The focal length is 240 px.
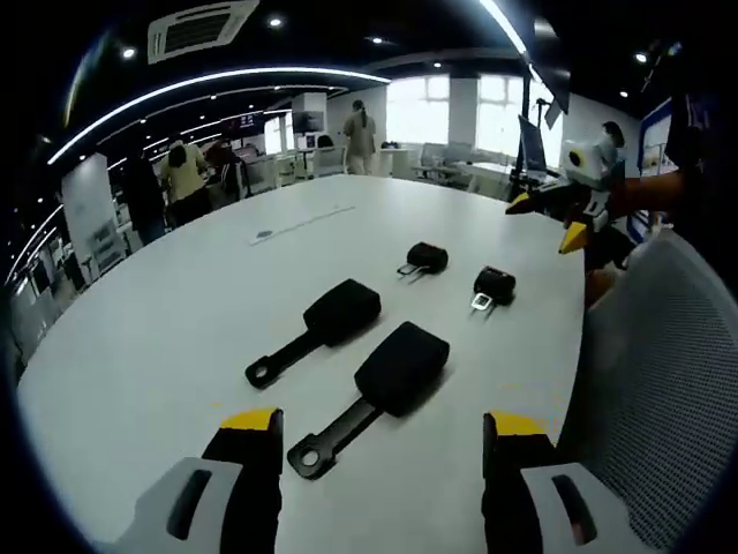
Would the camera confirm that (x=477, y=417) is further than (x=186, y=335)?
No

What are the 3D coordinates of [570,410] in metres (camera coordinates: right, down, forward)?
(0.211, 0.130, 0.186)

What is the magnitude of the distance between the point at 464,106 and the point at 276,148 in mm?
5202

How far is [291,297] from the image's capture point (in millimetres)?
338

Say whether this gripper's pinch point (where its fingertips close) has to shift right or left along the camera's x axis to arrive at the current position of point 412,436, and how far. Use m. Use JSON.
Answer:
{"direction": "right", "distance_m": 0.024}

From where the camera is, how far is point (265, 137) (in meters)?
5.532

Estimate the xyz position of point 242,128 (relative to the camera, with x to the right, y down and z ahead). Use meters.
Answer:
(-3.796, -4.535, 4.865)

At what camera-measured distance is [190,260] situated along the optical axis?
449mm

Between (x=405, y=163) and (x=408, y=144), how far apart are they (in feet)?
3.339

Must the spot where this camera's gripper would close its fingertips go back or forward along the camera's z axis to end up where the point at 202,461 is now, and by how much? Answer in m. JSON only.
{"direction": "back", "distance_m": 0.063}

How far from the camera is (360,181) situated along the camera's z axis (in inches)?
47.66

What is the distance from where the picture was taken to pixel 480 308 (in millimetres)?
319

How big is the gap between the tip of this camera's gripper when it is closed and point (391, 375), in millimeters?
84

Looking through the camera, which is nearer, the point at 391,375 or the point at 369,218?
the point at 391,375

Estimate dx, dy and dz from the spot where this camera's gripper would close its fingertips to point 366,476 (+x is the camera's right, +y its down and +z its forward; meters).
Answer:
(-0.014, 0.081, 0.032)

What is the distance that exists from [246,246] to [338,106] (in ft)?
21.664

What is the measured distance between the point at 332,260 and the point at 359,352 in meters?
0.225

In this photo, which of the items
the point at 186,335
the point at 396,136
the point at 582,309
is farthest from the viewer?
the point at 396,136

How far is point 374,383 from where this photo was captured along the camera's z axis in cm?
19.5

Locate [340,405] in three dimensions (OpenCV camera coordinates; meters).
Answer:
(-0.035, 0.102, 0.201)

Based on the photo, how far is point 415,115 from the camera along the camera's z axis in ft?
13.204

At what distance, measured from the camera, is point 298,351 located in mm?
249

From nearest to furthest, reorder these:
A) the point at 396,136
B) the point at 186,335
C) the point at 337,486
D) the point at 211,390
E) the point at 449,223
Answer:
the point at 337,486
the point at 211,390
the point at 186,335
the point at 449,223
the point at 396,136

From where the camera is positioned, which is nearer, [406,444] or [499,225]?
[406,444]

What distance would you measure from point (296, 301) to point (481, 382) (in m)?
0.256

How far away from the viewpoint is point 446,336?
27.9 cm

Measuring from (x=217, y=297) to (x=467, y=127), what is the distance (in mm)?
4690
